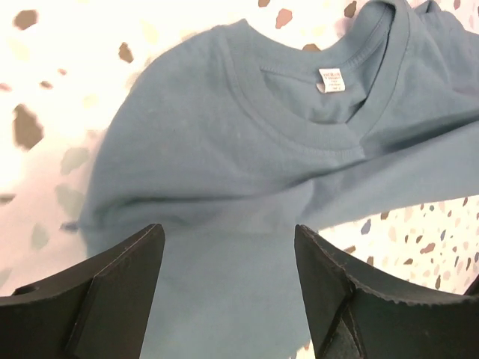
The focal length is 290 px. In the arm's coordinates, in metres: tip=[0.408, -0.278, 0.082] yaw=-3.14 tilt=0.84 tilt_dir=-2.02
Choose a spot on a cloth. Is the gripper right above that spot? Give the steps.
Cloth: at (228, 162)
Going straight down, the gripper lands at: (189, 205)
Gap right in the image ≈ 0.032 m
Gap up in the image ≈ 0.031 m
Image right, in the arm's axes = (cos(yaw), sin(yaw)) = (cos(-3.14), sin(-3.14)) = (-1.000, -0.002)
Image up, in the arm's axes = (-sin(yaw), cos(yaw)) = (0.002, -1.000)
Move = gap right * image right + gap up * image up = 0.032 * (-1.000, -0.002) + 0.031 * (0.002, -1.000) = (-0.032, -0.031) m
New position = tip + move = (0.408, -0.278) + (-0.032, -0.031) = (0.376, -0.309) m
Distance to move = sqrt((-0.032)^2 + (-0.031)^2) = 0.045 m
Lined up (within 0.02 m)? 0.045 >= 0.02, so no
